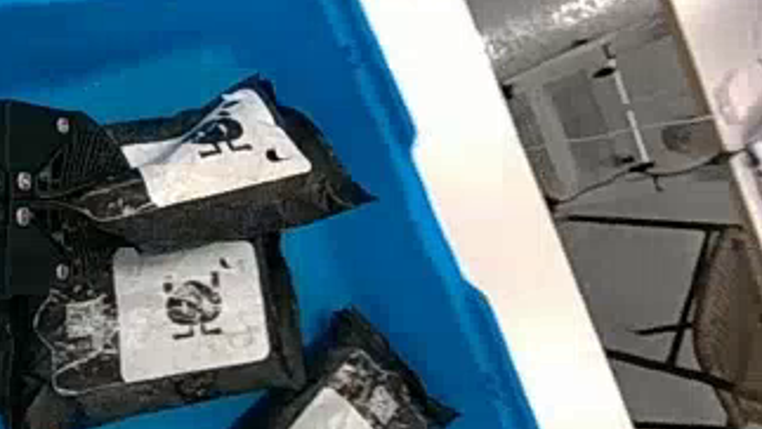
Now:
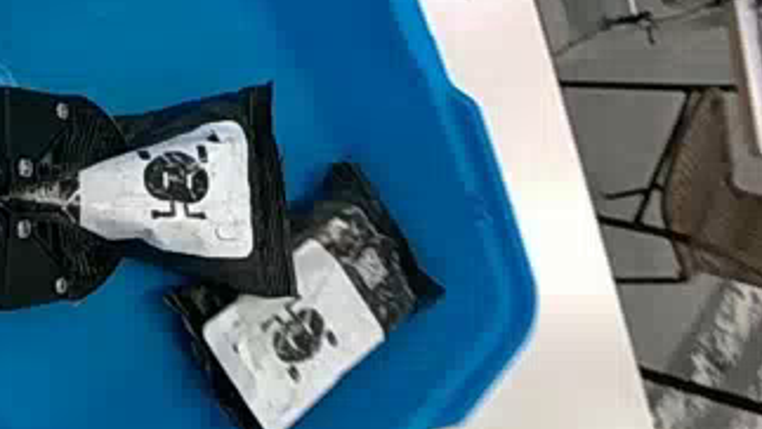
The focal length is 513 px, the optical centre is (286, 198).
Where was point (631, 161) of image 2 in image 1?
[655, 300]
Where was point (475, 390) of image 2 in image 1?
out of view
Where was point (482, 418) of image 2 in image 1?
out of view
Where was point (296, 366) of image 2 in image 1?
out of view
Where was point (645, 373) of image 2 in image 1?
out of view
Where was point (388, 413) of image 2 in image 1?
out of view
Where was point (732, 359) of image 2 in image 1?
out of view
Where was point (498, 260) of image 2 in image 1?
out of view
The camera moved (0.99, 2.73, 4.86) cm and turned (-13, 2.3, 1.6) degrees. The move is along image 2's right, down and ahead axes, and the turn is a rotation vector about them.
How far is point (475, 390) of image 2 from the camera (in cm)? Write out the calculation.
In image 1: out of view, so can't triangulate
Estimated depth ~ 22.5 cm
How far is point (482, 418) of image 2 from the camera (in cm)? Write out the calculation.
In image 1: out of view, so can't triangulate
Estimated depth ~ 35.0 cm
